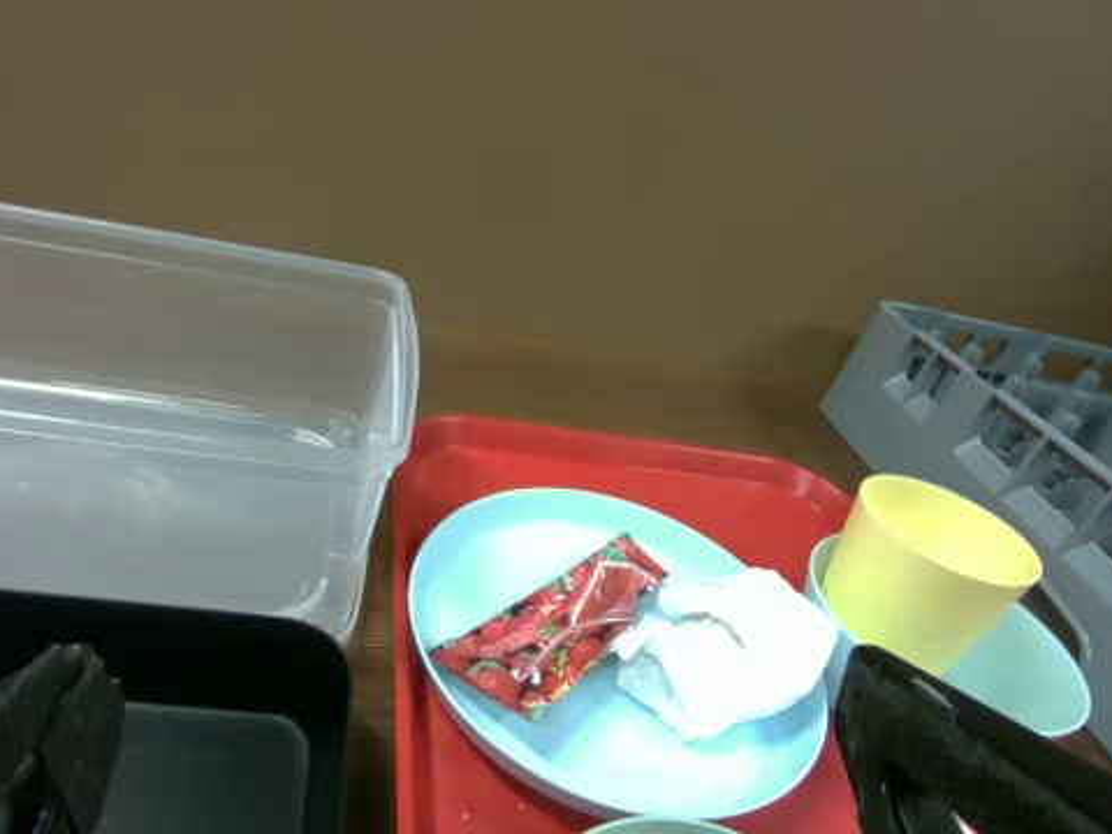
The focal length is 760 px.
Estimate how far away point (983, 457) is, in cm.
47.1
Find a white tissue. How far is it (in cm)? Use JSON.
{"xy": [721, 659], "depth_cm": 30.5}
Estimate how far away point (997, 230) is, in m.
0.63
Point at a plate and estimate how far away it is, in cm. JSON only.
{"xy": [598, 754], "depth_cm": 29.1}
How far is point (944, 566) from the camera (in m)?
0.30
